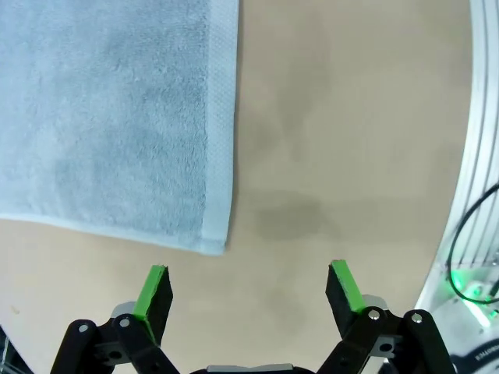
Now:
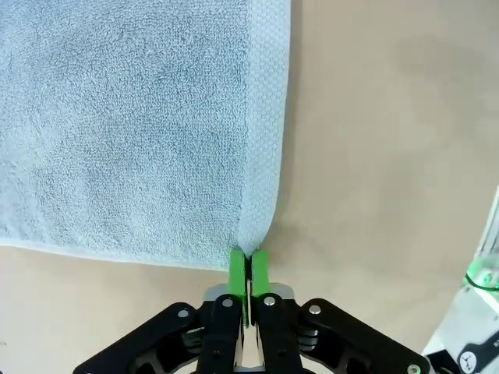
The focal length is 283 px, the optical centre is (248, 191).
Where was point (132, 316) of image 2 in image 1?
[123, 284]
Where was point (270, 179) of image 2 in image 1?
[224, 175]
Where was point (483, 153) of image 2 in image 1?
[429, 159]
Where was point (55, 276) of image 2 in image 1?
[66, 247]
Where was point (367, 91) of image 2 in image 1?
[301, 106]
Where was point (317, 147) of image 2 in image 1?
[260, 151]
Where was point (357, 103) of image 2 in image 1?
[292, 115]
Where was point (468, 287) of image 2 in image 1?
[457, 299]
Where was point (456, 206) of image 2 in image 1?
[402, 208]
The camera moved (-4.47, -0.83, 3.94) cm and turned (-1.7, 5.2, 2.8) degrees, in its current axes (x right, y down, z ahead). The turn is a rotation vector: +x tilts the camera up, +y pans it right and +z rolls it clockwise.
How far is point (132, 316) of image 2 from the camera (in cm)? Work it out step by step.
Same point in image 1: (123, 284)
Lens distortion: too large to triangulate
Depth by eye ≈ 18.2 cm
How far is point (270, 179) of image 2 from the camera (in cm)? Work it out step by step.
Same point in image 1: (224, 175)
Lens distortion: small
Without the rotation = (224, 175) rotated by (1.7, -5.2, -2.8) degrees = (197, 168)
Shift in x = 197 − 270 = -73 px
Pixels from centre = 197 − 248 = -51 px
Depth = (focal length × move right − pixels from centre × move ahead) / shift = (283 × (-4.47) − (-51) × 3.94) / (-73) = (-1265.01 − (-200.94)) / (-73) = -1064.07 / (-73) = 14.6 cm
